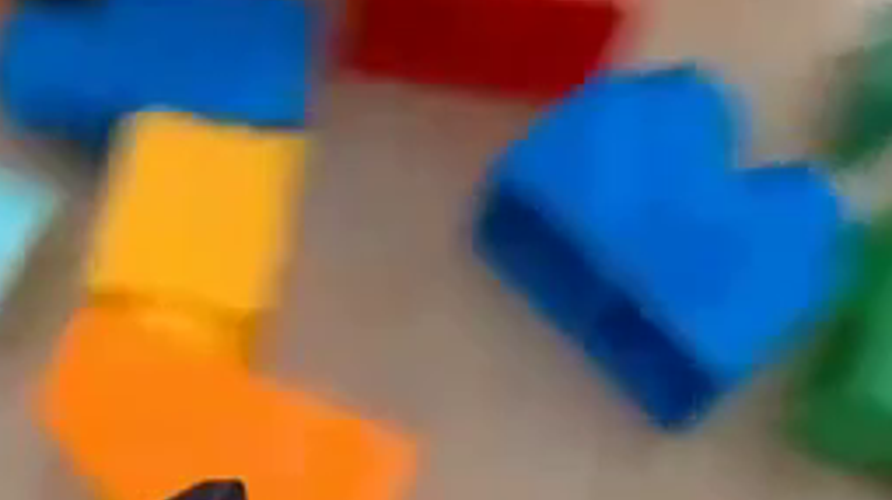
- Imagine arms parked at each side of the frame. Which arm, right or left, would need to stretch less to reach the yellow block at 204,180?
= left
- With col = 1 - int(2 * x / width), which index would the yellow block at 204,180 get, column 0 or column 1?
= column 1
